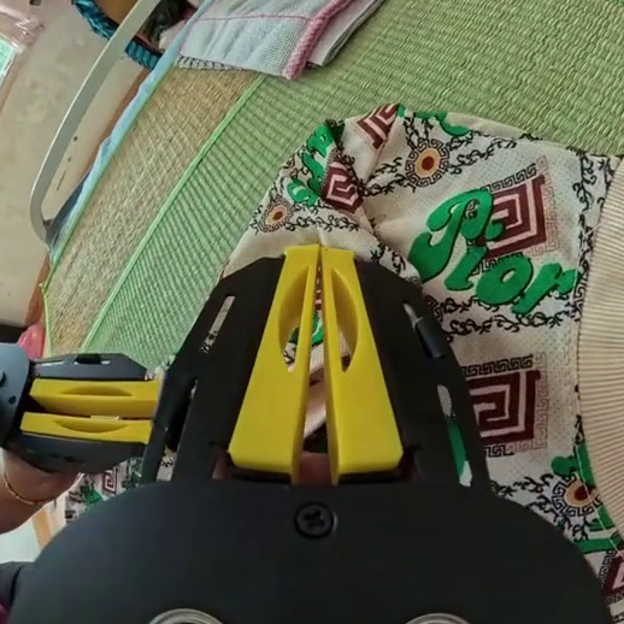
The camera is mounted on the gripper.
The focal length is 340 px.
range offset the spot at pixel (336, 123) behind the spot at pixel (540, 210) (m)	0.08
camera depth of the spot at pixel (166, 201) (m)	0.35
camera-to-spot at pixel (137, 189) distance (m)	0.42
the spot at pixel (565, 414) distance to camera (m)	0.12
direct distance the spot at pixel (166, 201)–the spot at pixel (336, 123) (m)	0.23
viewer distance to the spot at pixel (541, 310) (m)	0.13
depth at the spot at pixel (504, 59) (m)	0.15
